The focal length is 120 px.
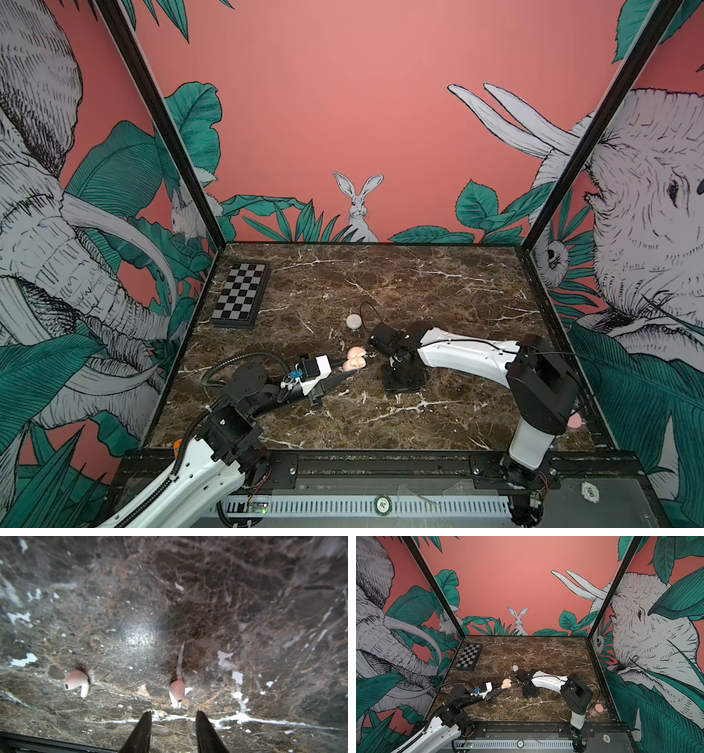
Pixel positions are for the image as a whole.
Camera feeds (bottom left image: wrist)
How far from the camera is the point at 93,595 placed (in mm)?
82

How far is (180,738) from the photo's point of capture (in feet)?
0.502

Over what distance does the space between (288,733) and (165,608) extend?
7.08 inches

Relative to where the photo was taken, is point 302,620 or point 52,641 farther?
point 52,641

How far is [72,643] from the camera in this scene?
100mm

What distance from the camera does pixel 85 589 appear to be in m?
0.080

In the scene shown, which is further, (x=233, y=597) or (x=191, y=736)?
(x=191, y=736)

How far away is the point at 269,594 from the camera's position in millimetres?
74

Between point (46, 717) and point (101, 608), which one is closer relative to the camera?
point (101, 608)

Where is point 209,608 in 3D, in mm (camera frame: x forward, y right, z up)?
(80, 24, 25)

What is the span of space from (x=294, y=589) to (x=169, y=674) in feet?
0.324

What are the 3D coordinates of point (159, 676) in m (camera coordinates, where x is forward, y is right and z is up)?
(0.110, -0.012, -0.024)

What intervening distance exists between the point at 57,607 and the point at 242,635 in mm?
134

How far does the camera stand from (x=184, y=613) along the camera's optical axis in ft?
0.271

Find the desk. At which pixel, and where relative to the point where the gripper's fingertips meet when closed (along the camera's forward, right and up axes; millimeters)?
(245, 601), offset (-18, 47, 78)

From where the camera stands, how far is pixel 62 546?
7.0 centimetres

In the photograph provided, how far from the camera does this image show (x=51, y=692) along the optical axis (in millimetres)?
131

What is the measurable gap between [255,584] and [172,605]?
0.166 feet
